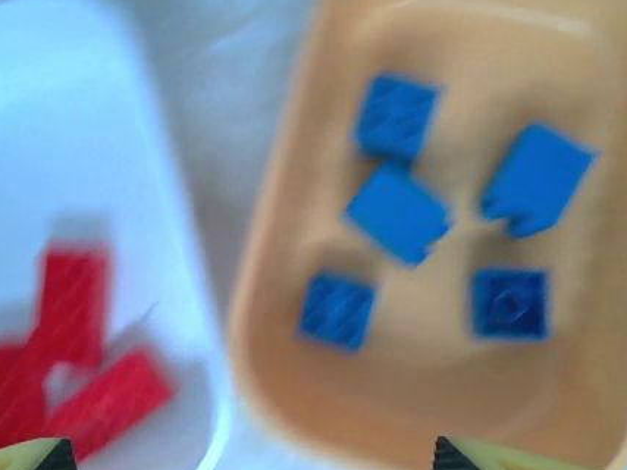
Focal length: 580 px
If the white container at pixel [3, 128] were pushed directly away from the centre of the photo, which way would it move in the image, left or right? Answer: left
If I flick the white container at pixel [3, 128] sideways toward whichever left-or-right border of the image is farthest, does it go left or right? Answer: right
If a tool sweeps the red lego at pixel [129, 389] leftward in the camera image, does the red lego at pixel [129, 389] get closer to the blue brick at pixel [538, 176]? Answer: no
